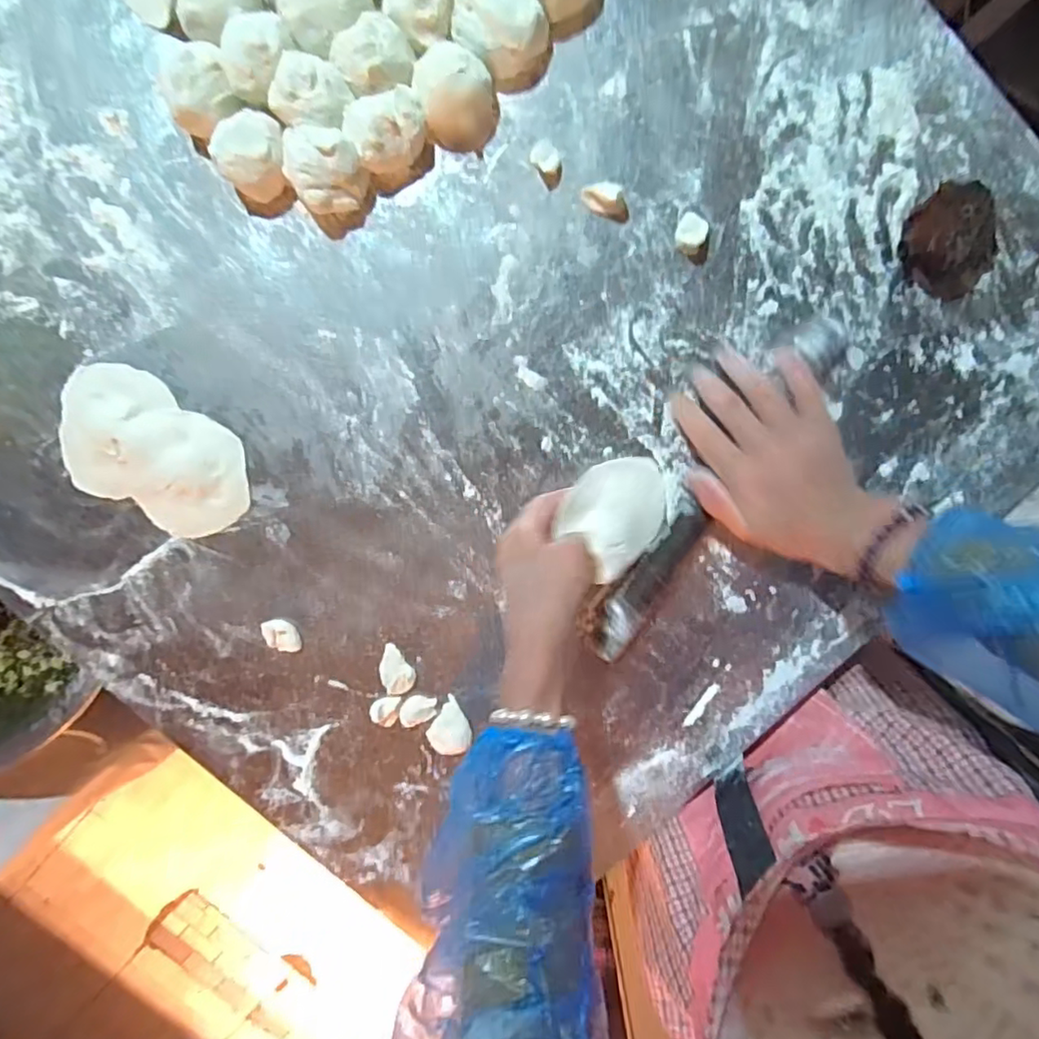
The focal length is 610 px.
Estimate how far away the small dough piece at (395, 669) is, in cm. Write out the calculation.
Edge pixels: (392, 643), (392, 696)
Actual size ≈ 4.4 cm
Apparent size = 696 - 643 = 53 px
Distance = focal length × actual size / apparent size = 610 × 4.4 / 53 = 50.6 cm
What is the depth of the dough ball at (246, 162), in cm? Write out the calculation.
Edge pixels: (249, 108), (249, 199)
Actual size ≈ 6.4 cm
Apparent size = 199 - 108 = 91 px
Distance = focal length × actual size / apparent size = 610 × 6.4 / 91 = 42.9 cm
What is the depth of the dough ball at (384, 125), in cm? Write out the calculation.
Edge pixels: (367, 95), (405, 173)
Actual size ≈ 6.1 cm
Apparent size = √((405 - 367)² + (173 - 95)²) = 87 px
Distance = focal length × actual size / apparent size = 610 × 6.1 / 87 = 42.8 cm
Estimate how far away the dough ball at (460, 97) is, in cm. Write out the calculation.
Edge pixels: (437, 42), (477, 154)
Actual size ≈ 8.3 cm
Apparent size = √((477 - 437)² + (154 - 42)²) = 119 px
Distance = focal length × actual size / apparent size = 610 × 8.3 / 119 = 42.5 cm
